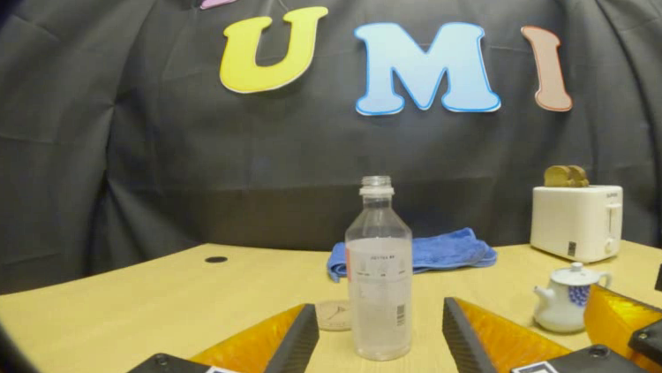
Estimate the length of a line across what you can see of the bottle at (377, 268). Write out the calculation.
Actual span ≈ 5.8 cm
Endpoints: (347, 268), (411, 268)
Span in the image = 411 - 347 = 64 px
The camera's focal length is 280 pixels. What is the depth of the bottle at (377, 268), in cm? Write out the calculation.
Distance from the camera = focal length * actual span / span in the image = 280 * 5.8 / 64 = 25.4 cm
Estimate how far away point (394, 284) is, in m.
0.234
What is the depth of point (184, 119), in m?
0.715
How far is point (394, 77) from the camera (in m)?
0.674
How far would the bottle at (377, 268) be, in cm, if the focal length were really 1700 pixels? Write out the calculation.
Distance from the camera = focal length * actual span / span in the image = 1700 * 5.8 / 64 = 154.1 cm
